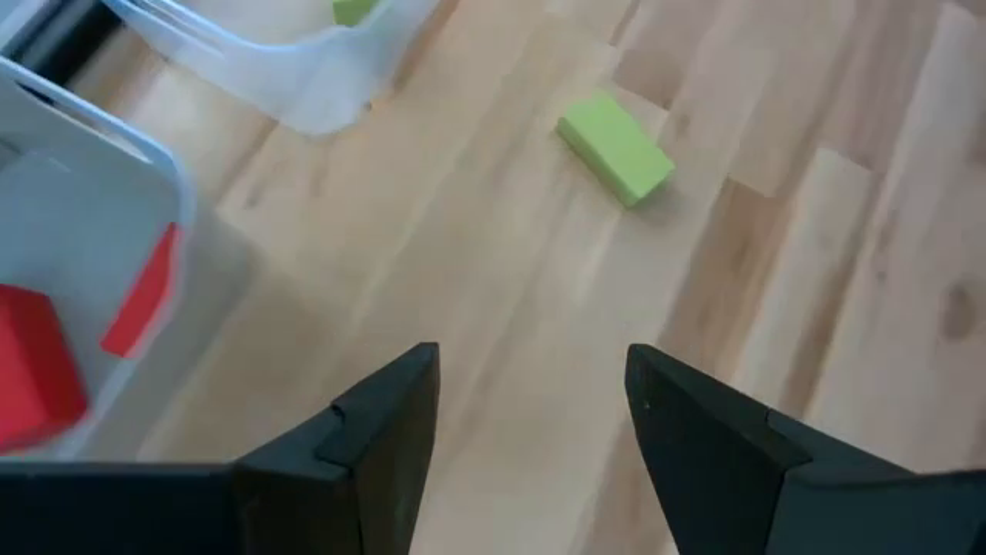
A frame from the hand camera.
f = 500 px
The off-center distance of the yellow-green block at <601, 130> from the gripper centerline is 4 cm right.
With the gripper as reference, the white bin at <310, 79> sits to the left.
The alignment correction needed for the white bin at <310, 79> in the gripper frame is 9 cm left and 6 cm up.
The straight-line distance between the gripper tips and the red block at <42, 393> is 21 cm.
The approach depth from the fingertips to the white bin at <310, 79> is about 13 cm.
